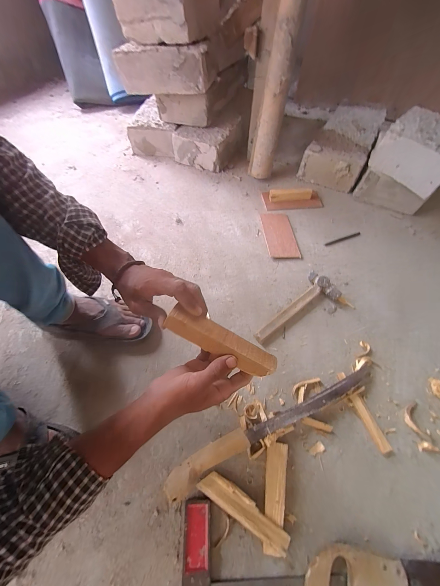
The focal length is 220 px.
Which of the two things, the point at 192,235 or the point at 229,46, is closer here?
the point at 192,235

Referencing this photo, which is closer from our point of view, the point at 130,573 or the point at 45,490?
the point at 45,490

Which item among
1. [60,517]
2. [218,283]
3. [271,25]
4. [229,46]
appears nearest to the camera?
[60,517]

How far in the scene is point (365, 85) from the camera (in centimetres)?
125.8

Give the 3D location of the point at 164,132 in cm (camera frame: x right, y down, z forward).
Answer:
(-21.9, -63.4, 87.2)

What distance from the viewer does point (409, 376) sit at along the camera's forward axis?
48.5 centimetres

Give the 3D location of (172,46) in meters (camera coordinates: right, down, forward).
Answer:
(-0.143, -0.733, 0.656)

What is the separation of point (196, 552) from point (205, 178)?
3.277ft

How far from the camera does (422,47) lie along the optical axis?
3.475 feet

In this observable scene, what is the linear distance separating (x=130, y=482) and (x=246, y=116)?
1.245 metres

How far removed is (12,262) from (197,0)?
906mm

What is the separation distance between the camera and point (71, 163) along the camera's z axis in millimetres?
907

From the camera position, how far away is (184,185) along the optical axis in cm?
84.1

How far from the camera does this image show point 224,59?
0.831 m

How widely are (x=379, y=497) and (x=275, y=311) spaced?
37.7cm

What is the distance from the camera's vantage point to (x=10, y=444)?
0.367 m

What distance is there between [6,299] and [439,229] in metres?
1.173

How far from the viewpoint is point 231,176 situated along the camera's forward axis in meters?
0.875

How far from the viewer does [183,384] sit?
26.4cm

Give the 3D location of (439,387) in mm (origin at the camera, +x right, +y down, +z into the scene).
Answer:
(460, 198, 462)

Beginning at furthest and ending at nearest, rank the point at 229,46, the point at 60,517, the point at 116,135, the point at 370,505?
the point at 116,135
the point at 229,46
the point at 370,505
the point at 60,517

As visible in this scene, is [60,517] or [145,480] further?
[145,480]

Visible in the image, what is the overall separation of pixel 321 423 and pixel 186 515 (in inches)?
10.99
